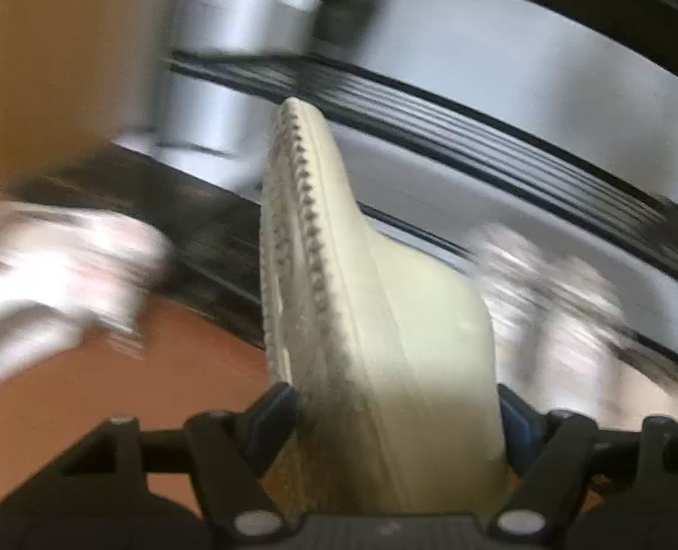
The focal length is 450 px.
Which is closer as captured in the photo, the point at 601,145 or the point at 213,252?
the point at 213,252

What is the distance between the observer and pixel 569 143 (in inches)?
56.90

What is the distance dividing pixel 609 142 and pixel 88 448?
174.7cm

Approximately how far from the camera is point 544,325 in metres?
0.409

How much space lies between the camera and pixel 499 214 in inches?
38.95

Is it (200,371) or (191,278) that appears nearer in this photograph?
(200,371)

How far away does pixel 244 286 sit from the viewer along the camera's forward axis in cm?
44.3

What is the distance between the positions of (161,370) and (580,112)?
5.214 ft

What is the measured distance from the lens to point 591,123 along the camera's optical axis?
1379 millimetres

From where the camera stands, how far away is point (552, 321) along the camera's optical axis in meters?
0.409

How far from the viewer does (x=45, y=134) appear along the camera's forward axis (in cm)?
62.4

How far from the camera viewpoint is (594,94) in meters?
1.328

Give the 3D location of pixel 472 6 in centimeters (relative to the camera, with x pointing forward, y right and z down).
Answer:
(136.4, 46.2, -99.3)

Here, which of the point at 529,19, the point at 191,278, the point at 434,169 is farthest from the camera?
the point at 529,19

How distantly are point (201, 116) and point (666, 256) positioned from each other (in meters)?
0.789

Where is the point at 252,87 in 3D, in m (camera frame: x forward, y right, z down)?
(0.343, -0.075, -0.155)

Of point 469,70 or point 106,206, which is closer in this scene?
point 106,206

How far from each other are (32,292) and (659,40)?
25.86 inches

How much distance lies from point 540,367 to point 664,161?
1478 millimetres

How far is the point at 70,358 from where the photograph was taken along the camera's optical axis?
1.187 ft

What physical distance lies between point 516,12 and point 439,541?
5.640 ft

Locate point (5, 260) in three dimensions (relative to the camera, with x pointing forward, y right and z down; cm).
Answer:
(33.3, -31.8, -1.6)

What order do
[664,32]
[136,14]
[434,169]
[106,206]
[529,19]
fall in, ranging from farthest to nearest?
1. [529,19]
2. [434,169]
3. [136,14]
4. [106,206]
5. [664,32]
